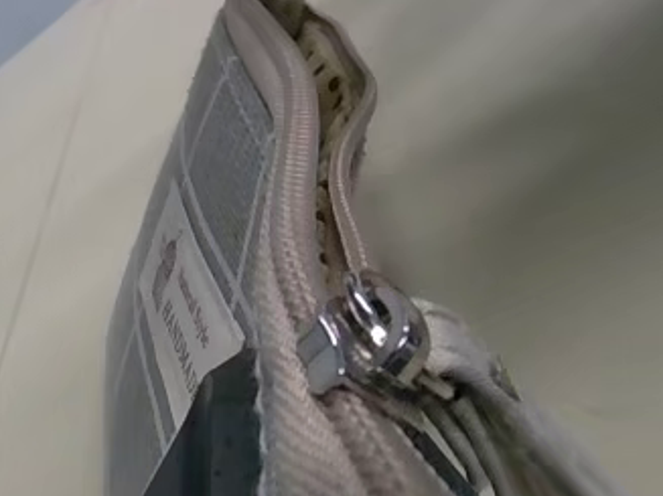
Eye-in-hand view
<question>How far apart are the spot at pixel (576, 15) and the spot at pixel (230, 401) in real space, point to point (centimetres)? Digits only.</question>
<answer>19.4</answer>
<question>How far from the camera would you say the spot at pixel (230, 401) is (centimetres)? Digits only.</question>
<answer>7.3</answer>
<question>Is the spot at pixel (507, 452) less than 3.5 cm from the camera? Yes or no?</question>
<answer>No.</answer>
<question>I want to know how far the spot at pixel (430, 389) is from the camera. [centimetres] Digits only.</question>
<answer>7.3</answer>
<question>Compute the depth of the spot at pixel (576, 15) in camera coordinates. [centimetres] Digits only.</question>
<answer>23.5</answer>
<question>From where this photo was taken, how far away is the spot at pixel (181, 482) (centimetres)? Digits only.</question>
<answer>6.7</answer>
